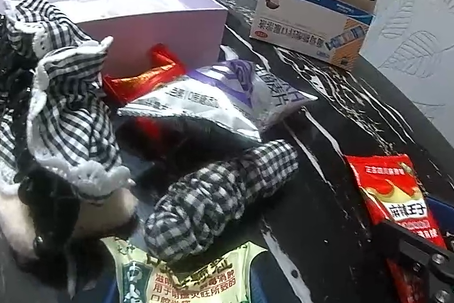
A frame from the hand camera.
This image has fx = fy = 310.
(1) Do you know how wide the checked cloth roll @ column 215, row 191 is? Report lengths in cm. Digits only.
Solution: 2.8
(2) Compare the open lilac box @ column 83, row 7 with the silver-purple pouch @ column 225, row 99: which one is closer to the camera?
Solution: silver-purple pouch
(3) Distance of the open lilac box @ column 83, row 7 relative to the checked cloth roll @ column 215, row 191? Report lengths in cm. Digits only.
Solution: 30.1
